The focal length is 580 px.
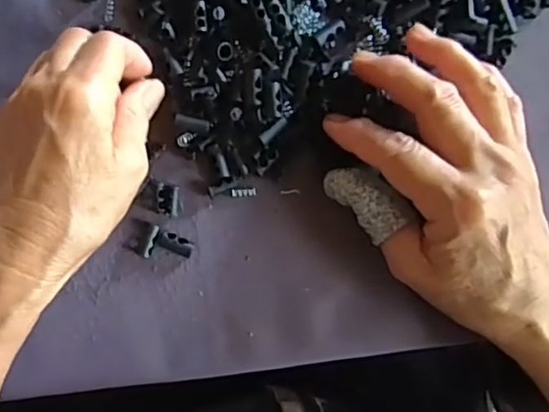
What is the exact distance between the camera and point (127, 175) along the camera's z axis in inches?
10.02

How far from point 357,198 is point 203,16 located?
0.121m

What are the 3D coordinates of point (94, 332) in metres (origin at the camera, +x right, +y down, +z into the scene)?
(-0.096, 0.068, 0.301)

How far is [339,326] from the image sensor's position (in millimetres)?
316

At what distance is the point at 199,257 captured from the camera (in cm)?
30.8

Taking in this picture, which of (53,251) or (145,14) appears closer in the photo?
(53,251)

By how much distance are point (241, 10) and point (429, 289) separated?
166 millimetres

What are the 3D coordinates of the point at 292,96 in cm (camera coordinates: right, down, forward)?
(0.8, -5.6, 30.6)

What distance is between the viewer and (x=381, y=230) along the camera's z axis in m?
0.293

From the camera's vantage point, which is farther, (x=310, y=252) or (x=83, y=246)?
(x=310, y=252)

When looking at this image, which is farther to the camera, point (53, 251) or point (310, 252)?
point (310, 252)

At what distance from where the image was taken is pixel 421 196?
0.887 feet

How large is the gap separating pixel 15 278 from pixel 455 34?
249mm

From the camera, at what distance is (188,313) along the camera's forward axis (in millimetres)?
306

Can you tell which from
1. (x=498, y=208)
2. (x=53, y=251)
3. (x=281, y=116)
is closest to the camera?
(x=53, y=251)

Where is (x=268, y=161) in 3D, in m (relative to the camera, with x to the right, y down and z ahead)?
(-0.004, -0.023, 0.307)

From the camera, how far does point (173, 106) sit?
30.2 centimetres

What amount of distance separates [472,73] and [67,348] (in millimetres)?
241

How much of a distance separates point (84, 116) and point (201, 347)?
138 mm

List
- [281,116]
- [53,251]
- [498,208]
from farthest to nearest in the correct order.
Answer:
[281,116] > [498,208] > [53,251]

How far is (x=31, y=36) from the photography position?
0.996ft

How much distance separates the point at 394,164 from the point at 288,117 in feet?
0.207

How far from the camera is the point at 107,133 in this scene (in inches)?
9.61
